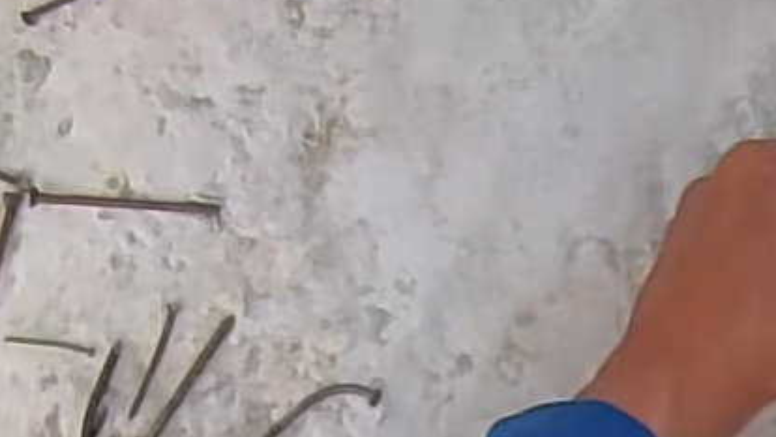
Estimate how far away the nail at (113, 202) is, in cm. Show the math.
Edges: (29, 196), (220, 208)
Actual size: about 7.5 cm
Apparent size = sqrt((220 - 29)^2 + (208 - 196)^2) = 191 px
Focal length: about 1140 px
Distance = focal length * actual size / apparent size = 1140 * 7.5 / 191 = 44.8 cm
